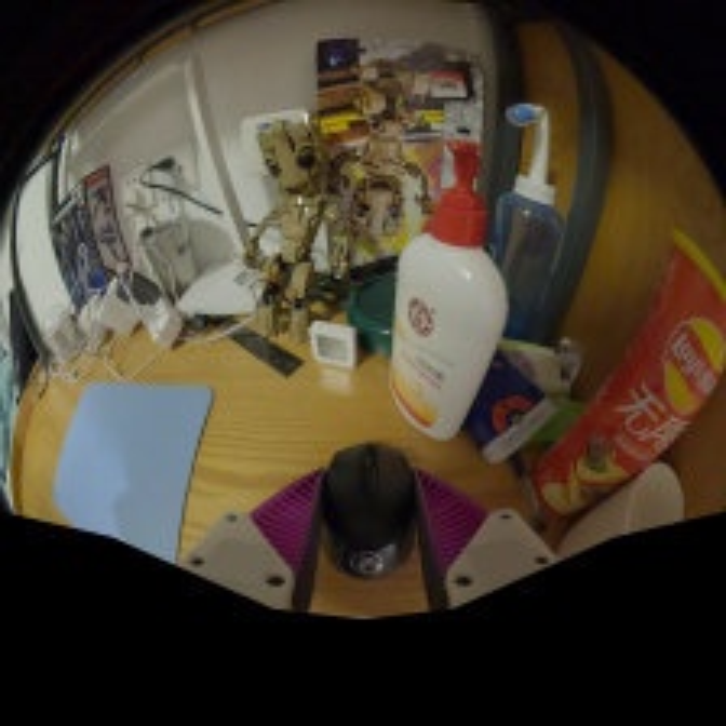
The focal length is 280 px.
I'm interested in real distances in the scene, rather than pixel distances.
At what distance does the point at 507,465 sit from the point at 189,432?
0.919ft

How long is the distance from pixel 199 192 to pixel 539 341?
20.35 inches

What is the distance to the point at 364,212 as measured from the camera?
31.2 centimetres

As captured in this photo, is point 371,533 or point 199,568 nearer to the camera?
point 199,568

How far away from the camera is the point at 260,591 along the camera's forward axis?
6.2cm

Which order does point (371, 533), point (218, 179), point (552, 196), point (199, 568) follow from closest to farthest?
point (199, 568), point (371, 533), point (552, 196), point (218, 179)

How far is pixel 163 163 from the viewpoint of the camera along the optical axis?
25.8 centimetres

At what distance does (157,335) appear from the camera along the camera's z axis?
27.7 centimetres

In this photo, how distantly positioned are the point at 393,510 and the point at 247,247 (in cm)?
30.4

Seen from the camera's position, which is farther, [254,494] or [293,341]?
[293,341]

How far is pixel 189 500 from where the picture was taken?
179 millimetres

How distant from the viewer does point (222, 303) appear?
0.33 metres

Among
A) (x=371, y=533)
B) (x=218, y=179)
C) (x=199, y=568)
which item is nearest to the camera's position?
(x=199, y=568)

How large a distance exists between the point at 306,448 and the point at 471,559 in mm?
164

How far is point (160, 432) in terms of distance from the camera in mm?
219

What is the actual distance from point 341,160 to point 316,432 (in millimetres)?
291

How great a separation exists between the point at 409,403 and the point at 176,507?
21.3 cm

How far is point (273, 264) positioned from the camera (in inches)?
11.10

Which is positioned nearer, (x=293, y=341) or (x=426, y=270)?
(x=426, y=270)

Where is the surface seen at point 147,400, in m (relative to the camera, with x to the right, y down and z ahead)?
(-0.242, 0.043, 0.246)

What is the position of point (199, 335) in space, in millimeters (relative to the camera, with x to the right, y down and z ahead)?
(-210, -34, 318)

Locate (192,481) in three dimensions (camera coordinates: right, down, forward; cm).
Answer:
(-14.4, 10.1, 19.2)

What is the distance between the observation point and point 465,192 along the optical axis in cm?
10.6
